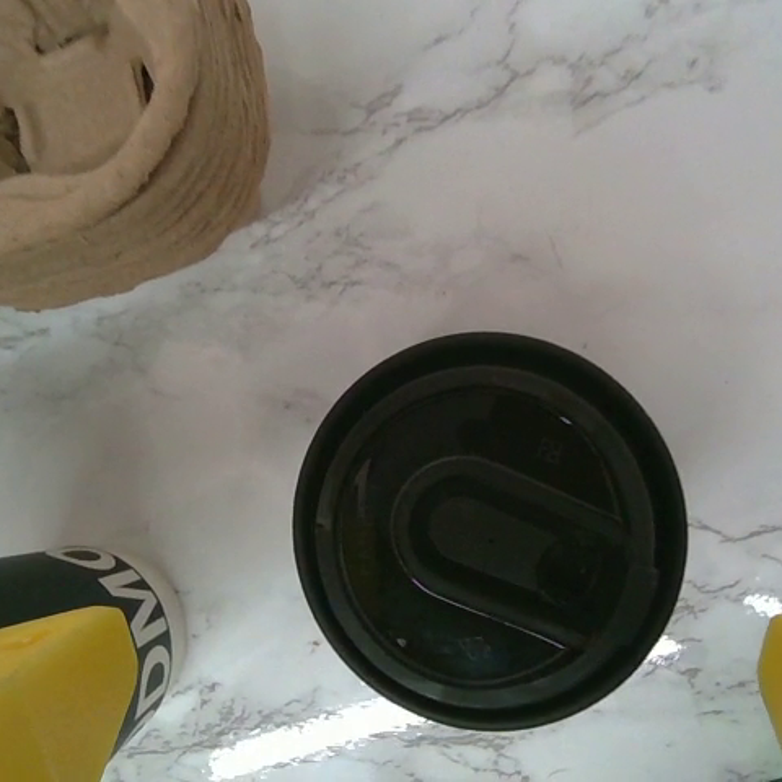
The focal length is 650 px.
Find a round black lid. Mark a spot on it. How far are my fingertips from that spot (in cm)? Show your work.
Where the fingertips would meet: at (445, 640), depth ≈ 9.3 cm
Round black lid: at (492, 509), depth ≈ 14.9 cm
Forward = object depth - fingertip depth = 14.9 - 9.3 = 5.6 cm
Right of the fingertips ≈ 1.1 cm
Down from the fingertips ≈ -0.9 cm
Straight-line distance = √(forward² + right² + down²) = √(5.6² + 1.1² + (-0.9)²) = 5.8 cm
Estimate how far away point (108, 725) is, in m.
0.09
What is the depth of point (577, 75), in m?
0.20
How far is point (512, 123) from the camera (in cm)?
20.4
